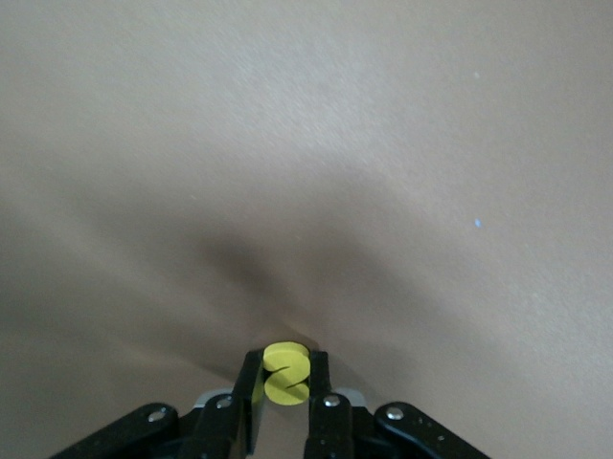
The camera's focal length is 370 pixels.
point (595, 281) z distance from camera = 0.158 m
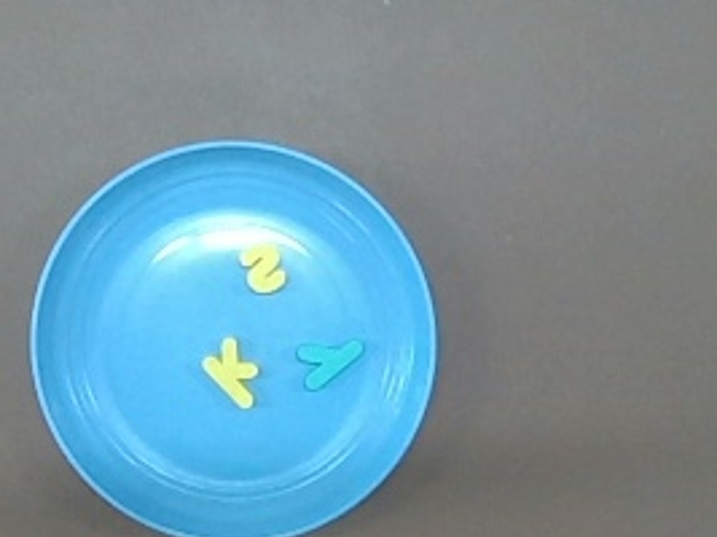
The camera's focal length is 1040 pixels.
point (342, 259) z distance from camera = 0.523 m
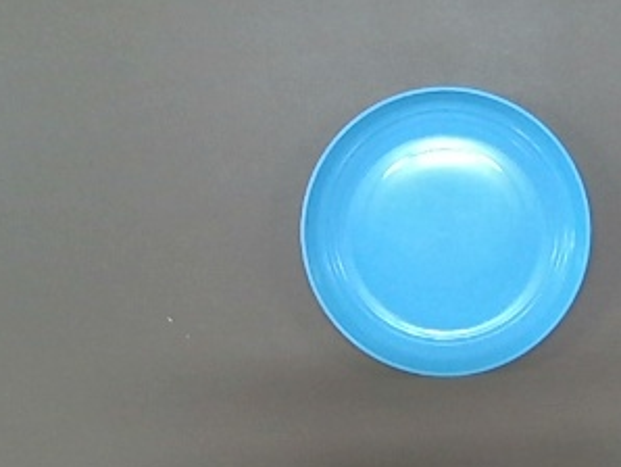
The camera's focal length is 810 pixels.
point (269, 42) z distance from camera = 0.580 m
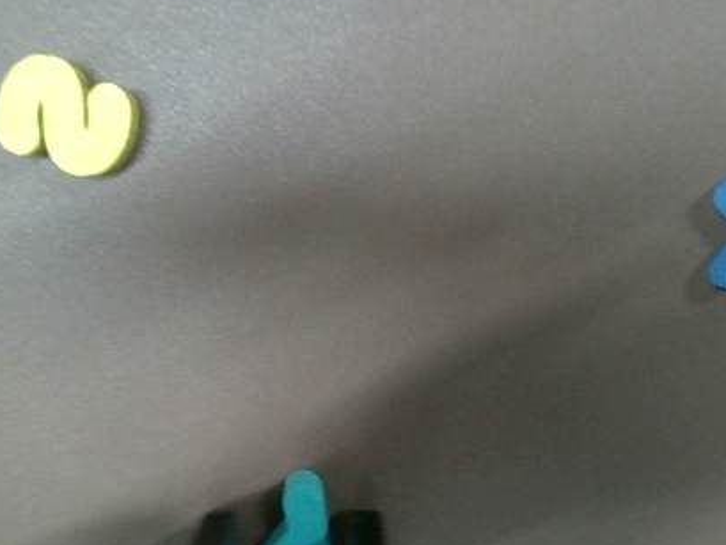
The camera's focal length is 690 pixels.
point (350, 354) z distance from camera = 0.150 m
